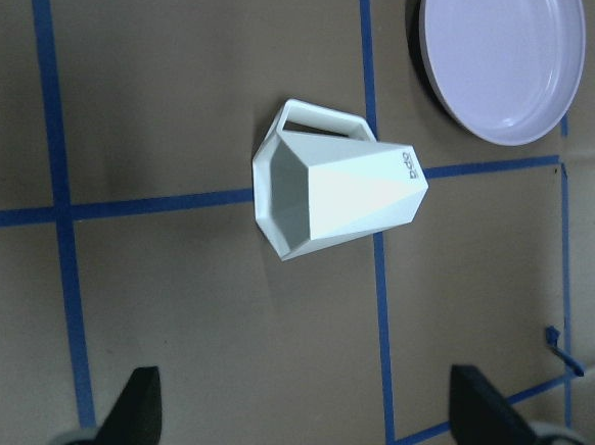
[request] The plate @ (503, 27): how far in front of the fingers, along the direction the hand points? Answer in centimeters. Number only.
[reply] 30.9
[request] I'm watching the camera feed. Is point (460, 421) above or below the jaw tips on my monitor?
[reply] below
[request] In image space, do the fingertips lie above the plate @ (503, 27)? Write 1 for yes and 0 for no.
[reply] 0
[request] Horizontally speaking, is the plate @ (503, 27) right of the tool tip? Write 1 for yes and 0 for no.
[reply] 1
